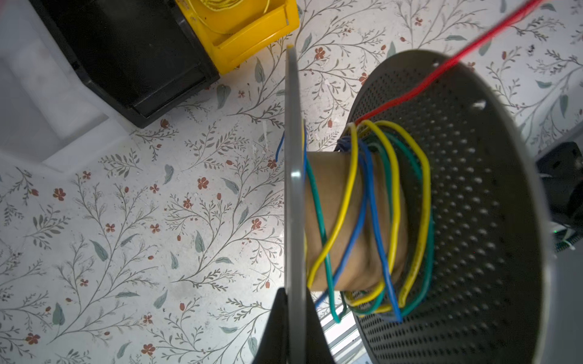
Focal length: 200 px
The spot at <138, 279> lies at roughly 30.4 centimetres from the camera.
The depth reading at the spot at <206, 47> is 23.2 centimetres.
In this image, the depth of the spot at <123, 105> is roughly 23.5 centimetres.
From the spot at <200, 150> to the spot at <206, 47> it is 12.2 centimetres.
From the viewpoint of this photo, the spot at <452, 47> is 30.6 centimetres away.
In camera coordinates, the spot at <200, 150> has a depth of 29.5 centimetres.
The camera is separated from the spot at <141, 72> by 27.8 centimetres.
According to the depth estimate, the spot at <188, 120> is 29.1 centimetres from the camera.
